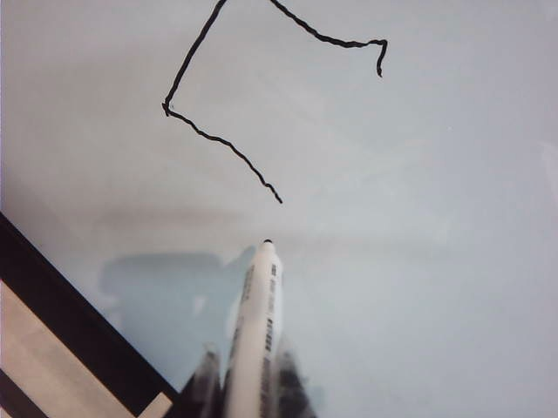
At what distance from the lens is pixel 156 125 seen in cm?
22.4

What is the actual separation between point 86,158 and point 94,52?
7.2 centimetres

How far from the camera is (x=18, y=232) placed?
0.345 m

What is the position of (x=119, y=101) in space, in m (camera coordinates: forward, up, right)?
(0.231, 0.062, -0.095)

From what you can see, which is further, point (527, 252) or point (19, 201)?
point (19, 201)

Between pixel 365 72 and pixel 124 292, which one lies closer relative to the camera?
pixel 365 72

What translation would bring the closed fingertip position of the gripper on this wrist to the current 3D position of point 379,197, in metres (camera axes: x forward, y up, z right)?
(0.083, 0.042, 0.052)

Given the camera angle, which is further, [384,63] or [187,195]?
[187,195]

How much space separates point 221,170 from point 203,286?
0.086 metres

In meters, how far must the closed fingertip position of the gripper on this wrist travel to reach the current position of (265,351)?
0.007

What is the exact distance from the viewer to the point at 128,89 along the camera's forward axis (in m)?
0.224

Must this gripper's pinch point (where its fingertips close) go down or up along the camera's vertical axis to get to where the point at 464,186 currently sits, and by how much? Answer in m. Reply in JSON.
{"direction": "up", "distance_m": 0.046}

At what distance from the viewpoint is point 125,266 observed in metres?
0.291

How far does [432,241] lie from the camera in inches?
6.91

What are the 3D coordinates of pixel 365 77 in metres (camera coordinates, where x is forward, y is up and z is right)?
(0.162, 0.053, 0.033)

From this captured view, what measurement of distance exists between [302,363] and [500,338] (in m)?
0.114

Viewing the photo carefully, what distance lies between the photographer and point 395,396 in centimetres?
22.1

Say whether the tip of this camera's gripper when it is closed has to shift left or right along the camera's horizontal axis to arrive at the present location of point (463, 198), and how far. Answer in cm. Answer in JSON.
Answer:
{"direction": "right", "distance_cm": 8.2}

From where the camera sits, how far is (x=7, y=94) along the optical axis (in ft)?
0.910

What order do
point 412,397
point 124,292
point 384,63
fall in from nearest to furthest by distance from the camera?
point 384,63, point 412,397, point 124,292

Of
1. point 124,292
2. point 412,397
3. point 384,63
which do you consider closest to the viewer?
point 384,63

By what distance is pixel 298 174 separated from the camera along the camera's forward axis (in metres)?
0.194

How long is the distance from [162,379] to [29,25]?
0.278 meters

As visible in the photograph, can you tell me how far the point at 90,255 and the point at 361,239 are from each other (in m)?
0.222

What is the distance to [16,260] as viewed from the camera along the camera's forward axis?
339mm

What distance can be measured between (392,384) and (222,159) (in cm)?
15.3

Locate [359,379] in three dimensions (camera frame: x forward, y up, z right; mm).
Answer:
(228, -98, 43)
